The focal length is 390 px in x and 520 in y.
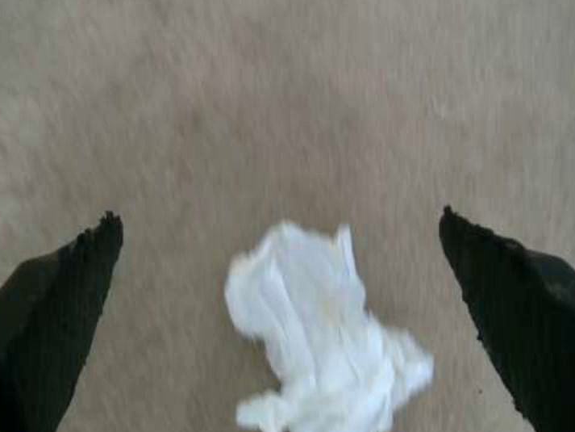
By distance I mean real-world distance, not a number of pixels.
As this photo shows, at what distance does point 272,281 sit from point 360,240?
6.7 cm

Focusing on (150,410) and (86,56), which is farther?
(86,56)

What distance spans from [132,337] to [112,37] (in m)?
0.194

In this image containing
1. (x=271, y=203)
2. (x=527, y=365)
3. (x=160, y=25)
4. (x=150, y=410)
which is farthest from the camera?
(x=160, y=25)

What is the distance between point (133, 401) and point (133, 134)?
0.469 ft

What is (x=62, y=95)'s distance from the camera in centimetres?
28.6

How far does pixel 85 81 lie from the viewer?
0.961 feet

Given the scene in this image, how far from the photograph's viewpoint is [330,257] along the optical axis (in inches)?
9.77

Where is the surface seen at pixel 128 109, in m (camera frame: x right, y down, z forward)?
(-0.119, -0.060, 0.287)

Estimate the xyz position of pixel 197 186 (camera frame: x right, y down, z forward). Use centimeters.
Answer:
(-6.3, -1.6, 26.8)

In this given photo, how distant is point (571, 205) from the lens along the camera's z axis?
0.293 m

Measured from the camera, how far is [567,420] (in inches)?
3.29

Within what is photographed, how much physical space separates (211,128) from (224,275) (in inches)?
3.52

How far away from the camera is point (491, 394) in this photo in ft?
0.771

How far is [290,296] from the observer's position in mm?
230

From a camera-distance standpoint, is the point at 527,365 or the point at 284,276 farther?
the point at 284,276

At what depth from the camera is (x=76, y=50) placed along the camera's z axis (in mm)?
304

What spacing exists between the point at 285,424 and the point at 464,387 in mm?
106

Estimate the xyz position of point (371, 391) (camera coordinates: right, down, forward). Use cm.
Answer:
(4.5, 7.1, 21.4)

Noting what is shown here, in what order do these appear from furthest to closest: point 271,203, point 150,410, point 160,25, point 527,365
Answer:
point 160,25 → point 271,203 → point 150,410 → point 527,365

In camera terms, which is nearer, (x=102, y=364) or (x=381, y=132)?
(x=102, y=364)

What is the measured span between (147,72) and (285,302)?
179 millimetres

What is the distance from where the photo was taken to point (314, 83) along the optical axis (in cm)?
31.5
